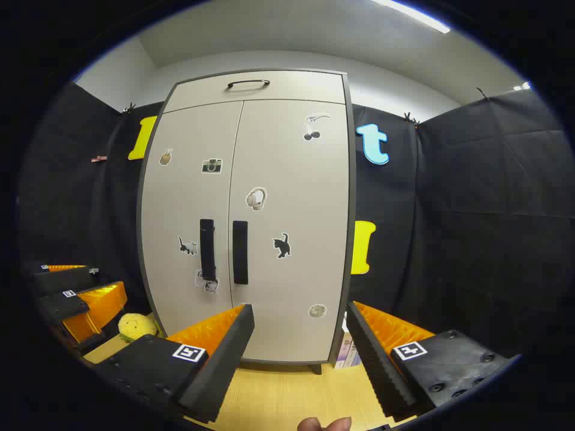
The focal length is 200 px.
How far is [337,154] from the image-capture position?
445mm

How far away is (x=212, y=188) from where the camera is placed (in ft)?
1.535

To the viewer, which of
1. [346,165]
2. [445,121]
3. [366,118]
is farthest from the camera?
[366,118]

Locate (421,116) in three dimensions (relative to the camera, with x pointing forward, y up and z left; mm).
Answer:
(980, 851, -976)

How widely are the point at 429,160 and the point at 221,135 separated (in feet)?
3.548

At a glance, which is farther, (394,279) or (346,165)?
(394,279)

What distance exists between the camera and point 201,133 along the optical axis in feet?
1.503

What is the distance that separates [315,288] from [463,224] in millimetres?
738

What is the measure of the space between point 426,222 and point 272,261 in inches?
34.70

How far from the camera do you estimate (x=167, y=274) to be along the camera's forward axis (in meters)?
0.446

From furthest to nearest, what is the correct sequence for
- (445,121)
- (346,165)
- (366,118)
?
1. (366,118)
2. (445,121)
3. (346,165)

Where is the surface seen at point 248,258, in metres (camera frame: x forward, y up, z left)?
(0.455, -0.121, 0.097)

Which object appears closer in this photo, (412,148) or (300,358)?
(300,358)

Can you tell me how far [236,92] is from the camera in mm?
454

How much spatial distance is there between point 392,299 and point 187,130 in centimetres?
138.7

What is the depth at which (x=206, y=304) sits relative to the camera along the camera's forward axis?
0.478m

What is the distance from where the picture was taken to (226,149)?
0.469 metres

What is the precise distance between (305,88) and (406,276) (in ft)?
3.753

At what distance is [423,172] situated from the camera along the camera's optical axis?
0.908 m

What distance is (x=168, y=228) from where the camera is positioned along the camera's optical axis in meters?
0.447

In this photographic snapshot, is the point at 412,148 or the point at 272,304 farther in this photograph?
the point at 412,148

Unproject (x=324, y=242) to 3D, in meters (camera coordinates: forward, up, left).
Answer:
(0.451, -0.074, -0.090)

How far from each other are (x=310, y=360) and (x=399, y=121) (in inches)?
60.12
